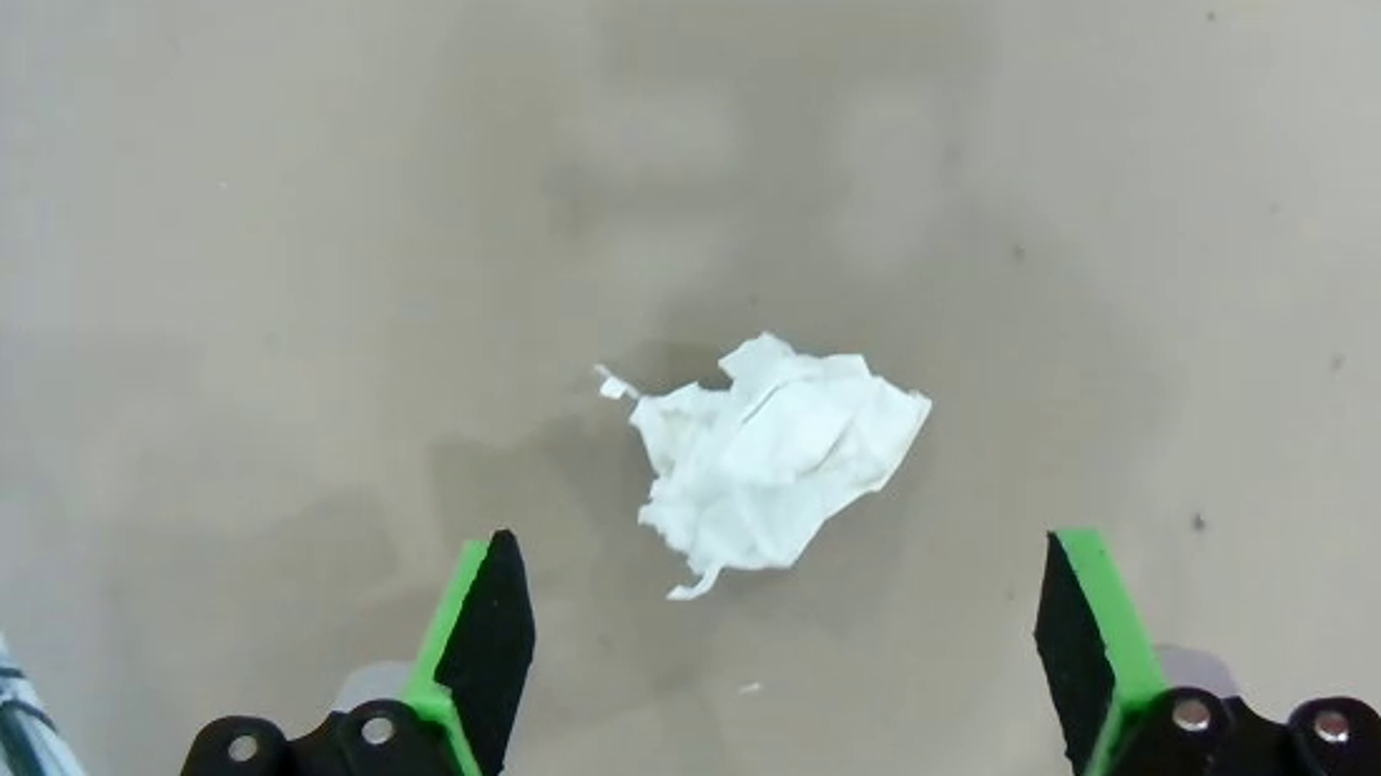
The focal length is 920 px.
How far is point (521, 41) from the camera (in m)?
0.178
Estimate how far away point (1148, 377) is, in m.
0.195
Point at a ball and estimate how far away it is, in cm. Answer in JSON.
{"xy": [779, 453], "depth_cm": 16.2}
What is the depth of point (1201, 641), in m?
0.208
